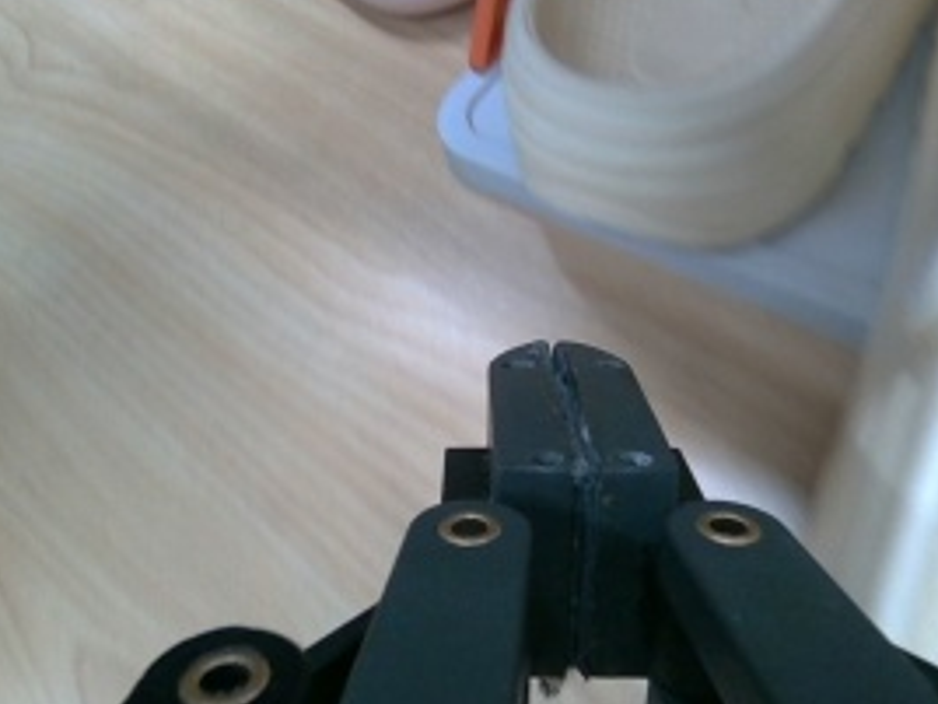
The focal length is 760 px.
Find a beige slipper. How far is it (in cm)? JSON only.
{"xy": [698, 106], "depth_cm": 15.1}
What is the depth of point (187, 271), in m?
0.244
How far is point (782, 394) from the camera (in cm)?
18.0
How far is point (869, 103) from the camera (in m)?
0.170
